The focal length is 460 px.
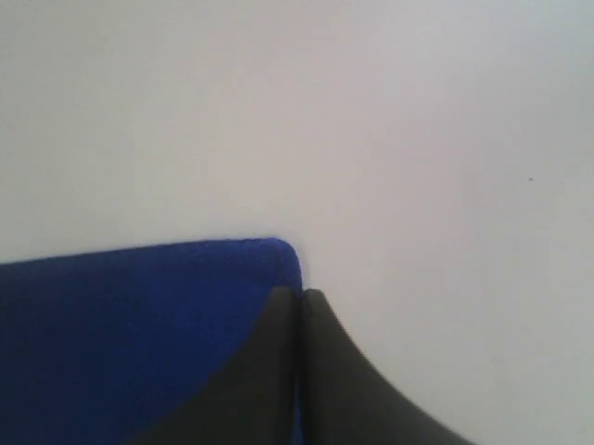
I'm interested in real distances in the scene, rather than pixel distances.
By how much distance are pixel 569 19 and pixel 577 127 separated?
0.053 meters

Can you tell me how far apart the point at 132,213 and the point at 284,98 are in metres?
0.082

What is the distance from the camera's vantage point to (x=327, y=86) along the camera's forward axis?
0.206 meters

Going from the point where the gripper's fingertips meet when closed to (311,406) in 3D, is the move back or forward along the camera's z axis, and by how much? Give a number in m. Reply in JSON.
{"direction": "back", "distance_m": 0.049}

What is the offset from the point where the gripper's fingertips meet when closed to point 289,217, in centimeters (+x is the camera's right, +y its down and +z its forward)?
(-0.2, -2.6, 7.8)

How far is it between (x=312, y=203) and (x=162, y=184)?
0.064m

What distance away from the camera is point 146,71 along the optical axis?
198 mm

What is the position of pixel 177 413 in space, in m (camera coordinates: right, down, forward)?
(-0.017, 0.030, 0.065)

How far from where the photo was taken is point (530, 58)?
218 millimetres

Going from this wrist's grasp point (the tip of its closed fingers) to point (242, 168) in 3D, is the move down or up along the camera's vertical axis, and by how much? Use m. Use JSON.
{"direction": "up", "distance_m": 0.047}

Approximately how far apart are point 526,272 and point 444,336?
48mm

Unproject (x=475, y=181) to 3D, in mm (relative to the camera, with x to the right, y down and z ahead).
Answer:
(82, -10, 209)

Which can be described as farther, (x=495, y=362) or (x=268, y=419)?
(x=495, y=362)

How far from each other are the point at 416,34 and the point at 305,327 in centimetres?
16.6

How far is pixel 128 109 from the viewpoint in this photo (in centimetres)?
19.5

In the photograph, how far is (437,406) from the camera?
0.647 ft

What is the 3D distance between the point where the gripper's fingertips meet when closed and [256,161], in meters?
0.095

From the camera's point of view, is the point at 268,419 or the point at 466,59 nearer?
the point at 268,419

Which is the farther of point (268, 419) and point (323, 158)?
point (323, 158)

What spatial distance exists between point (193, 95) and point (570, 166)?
0.574 ft

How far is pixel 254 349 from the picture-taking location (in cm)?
8.5

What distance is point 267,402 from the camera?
68mm

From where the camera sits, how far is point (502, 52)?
0.710ft

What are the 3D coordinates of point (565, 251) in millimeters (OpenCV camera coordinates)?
(123, 22, 210)

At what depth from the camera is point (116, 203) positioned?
191mm
